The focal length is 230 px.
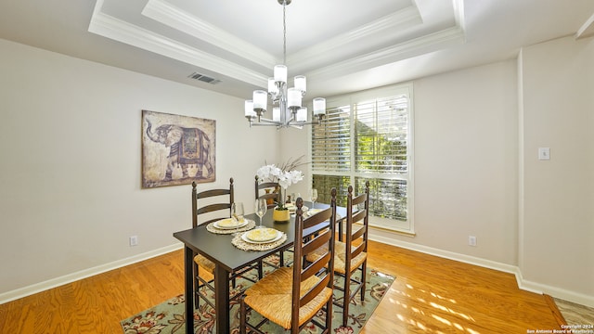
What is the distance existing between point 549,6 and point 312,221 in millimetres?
2304

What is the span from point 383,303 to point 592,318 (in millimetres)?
1587

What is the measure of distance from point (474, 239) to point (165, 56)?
401 centimetres

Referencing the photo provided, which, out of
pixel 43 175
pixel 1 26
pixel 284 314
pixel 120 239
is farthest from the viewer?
pixel 120 239

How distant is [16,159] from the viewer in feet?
6.95

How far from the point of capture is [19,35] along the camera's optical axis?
1995mm

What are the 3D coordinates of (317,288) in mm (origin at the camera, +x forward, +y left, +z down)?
(1366, -125, 723)

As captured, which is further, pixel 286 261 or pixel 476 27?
pixel 286 261

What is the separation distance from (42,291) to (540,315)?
14.5 ft

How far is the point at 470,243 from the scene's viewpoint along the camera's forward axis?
2752 mm

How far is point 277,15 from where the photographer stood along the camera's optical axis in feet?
7.14

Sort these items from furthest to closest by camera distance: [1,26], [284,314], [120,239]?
[120,239] → [1,26] → [284,314]

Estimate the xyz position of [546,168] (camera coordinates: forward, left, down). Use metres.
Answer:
(2.13, -2.32, 0.01)

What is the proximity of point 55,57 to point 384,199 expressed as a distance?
417cm

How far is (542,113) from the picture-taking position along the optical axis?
215 centimetres

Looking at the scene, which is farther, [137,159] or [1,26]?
[137,159]

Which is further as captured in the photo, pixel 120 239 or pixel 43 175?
pixel 120 239

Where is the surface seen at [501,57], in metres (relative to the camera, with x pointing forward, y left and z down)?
(2.45, -2.19, -1.17)

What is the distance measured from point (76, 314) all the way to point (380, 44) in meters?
3.77

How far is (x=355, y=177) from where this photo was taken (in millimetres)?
3646

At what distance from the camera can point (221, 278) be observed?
1.33 meters

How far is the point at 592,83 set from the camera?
1.95 meters

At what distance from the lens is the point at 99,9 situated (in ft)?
6.02
